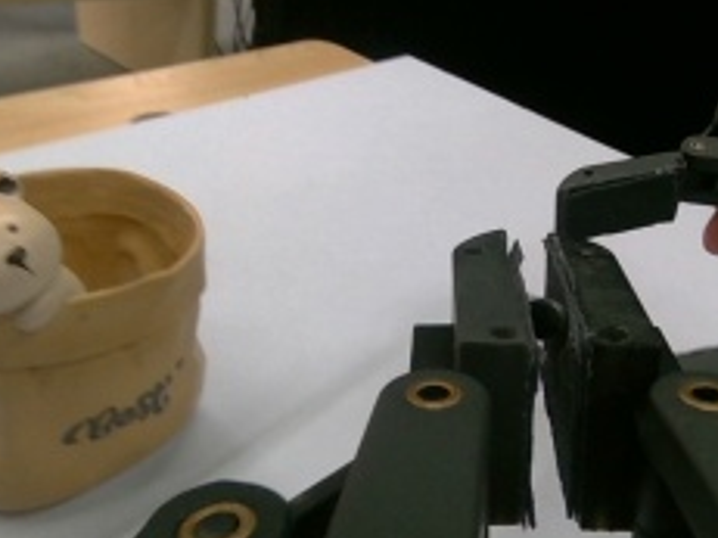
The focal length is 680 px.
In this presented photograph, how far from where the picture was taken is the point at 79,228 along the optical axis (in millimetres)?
241

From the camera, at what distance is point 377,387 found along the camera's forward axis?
0.281m

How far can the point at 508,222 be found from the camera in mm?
406

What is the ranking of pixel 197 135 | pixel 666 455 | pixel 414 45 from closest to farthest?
1. pixel 666 455
2. pixel 197 135
3. pixel 414 45

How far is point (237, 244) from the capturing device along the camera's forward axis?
0.348 meters

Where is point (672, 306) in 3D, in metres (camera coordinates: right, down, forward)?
(0.178, 0.021, 0.360)

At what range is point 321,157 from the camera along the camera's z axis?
17.19 inches

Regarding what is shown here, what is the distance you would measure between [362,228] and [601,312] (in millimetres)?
297

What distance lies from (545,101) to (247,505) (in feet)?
3.594

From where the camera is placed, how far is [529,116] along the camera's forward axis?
549 millimetres

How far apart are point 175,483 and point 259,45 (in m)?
1.461

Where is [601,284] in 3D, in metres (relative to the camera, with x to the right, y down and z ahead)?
(0.034, 0.002, 0.091)

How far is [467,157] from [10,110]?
11.60 inches

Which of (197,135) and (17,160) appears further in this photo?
(197,135)

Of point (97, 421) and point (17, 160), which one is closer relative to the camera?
point (97, 421)

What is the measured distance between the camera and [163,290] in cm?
20.0

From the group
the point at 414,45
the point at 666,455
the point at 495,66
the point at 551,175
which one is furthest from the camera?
the point at 414,45

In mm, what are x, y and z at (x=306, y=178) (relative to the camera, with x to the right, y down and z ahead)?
(-29, -53, 412)

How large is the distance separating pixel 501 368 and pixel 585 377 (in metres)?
0.010

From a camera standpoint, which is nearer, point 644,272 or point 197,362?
point 197,362

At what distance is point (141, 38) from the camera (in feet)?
6.816

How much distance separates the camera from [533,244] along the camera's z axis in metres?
0.391
